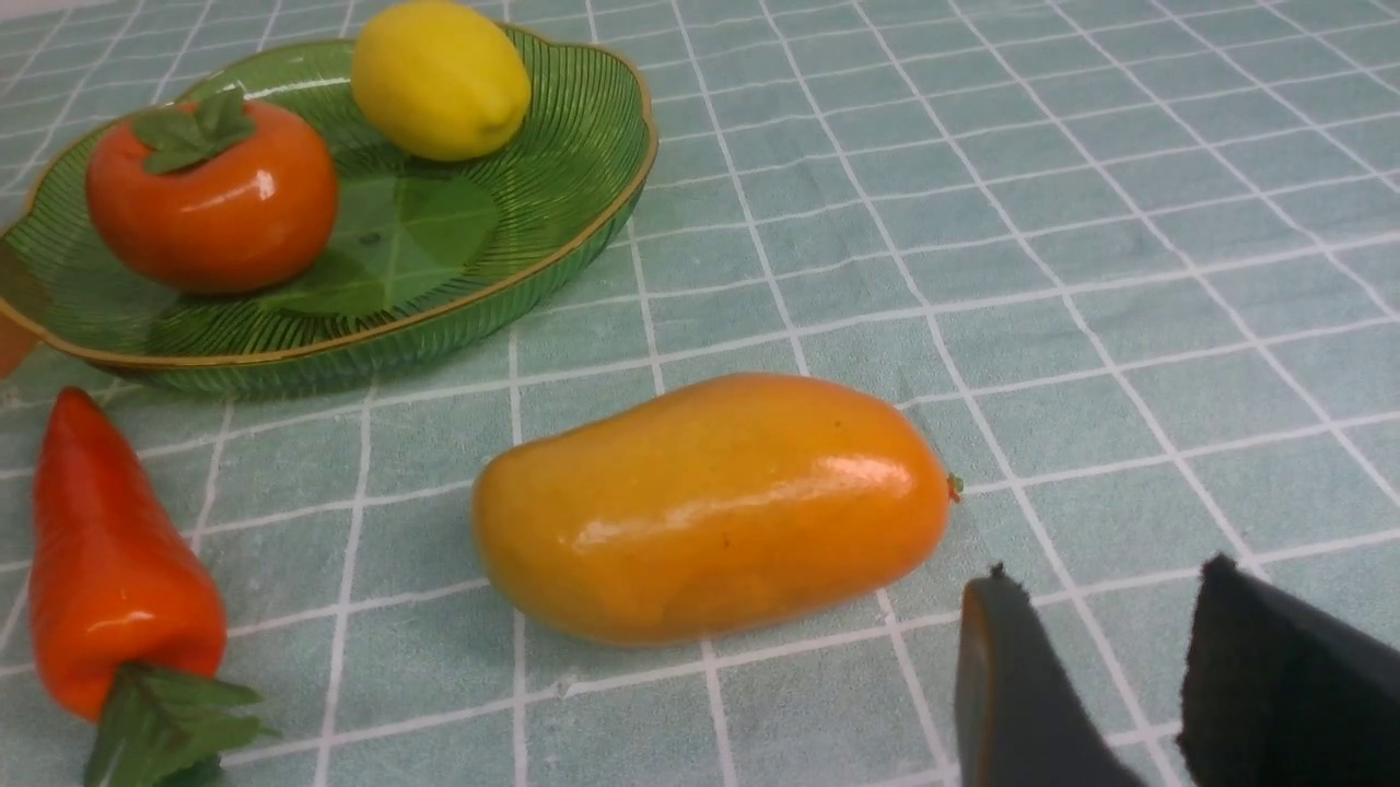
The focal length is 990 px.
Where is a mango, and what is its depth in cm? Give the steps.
Position in the image: (683, 523)
Edges: (488, 576), (928, 447)
Size in pixels = sqrt((928 - 488)^2 + (576 - 447)^2) = 459 px
Actual size ≈ 11.2 cm
Depth = focal length * actual size / size in pixels = 990 * 11.2 / 459 = 24.2 cm
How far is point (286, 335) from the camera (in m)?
0.37
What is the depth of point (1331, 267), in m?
0.34
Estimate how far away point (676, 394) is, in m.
0.26
